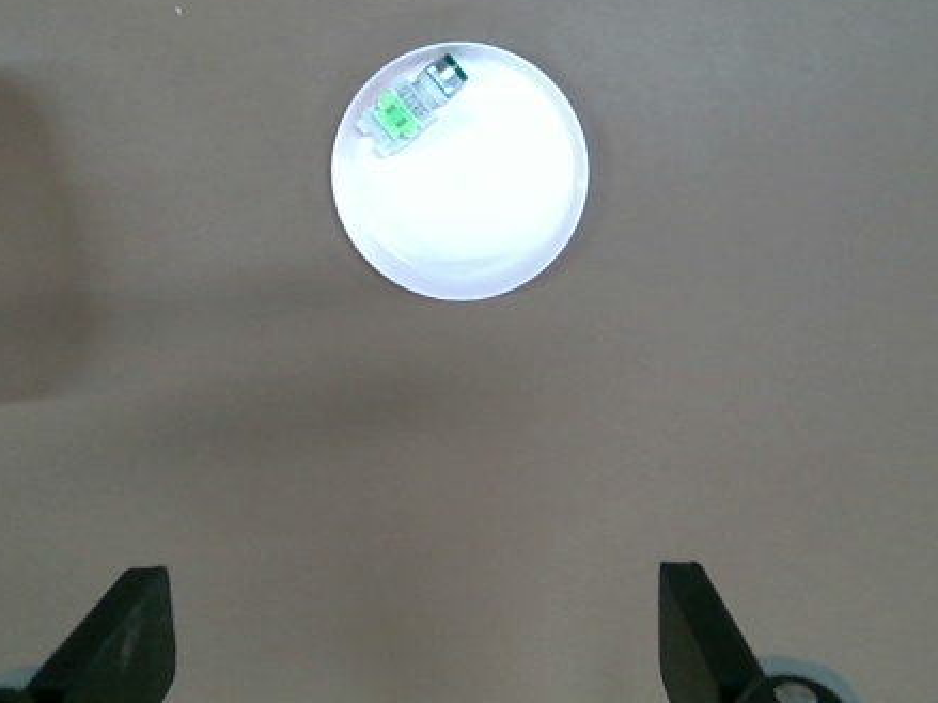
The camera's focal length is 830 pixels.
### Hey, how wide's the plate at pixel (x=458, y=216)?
About 7 in.

